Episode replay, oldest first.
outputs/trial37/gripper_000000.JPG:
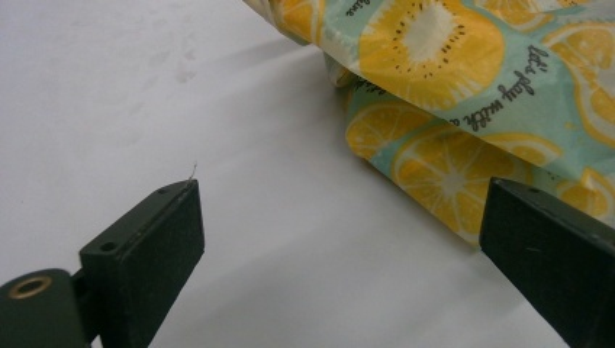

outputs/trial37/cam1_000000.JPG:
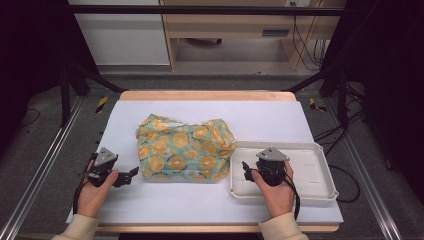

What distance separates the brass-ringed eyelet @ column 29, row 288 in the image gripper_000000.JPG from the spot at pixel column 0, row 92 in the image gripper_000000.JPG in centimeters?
roughly 21.3 cm
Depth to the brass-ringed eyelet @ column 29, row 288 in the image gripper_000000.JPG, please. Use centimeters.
roughly 5.8 cm
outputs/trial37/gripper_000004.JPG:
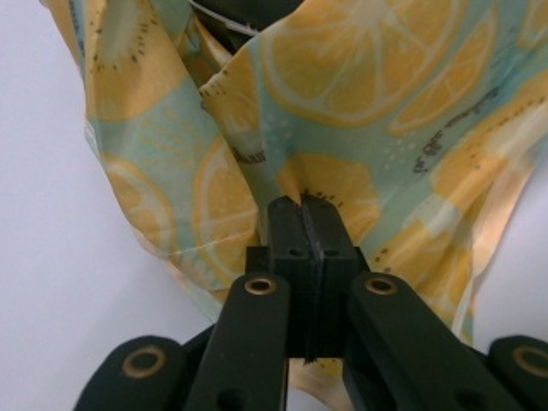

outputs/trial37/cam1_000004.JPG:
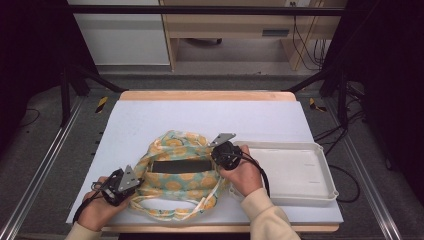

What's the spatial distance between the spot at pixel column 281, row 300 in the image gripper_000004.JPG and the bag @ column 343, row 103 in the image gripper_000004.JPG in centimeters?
roughly 5.5 cm
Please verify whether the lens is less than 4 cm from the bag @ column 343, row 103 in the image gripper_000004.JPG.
no
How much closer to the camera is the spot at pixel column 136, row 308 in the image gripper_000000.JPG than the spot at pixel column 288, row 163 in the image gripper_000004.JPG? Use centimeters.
4.0 cm
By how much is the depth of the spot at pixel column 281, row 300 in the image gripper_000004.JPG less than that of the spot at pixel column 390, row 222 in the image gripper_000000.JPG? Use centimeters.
7.3 cm
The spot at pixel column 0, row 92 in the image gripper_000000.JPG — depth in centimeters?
roughly 19.8 cm
